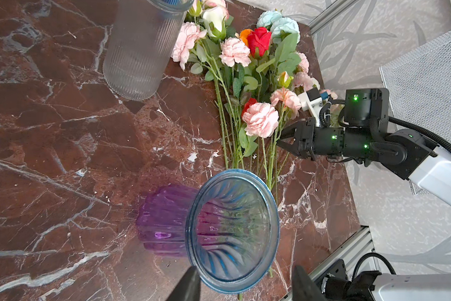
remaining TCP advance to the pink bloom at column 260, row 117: 341 millimetres
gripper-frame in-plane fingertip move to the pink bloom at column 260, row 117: 34 millimetres right, then 31 millimetres down
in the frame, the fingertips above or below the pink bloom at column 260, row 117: below
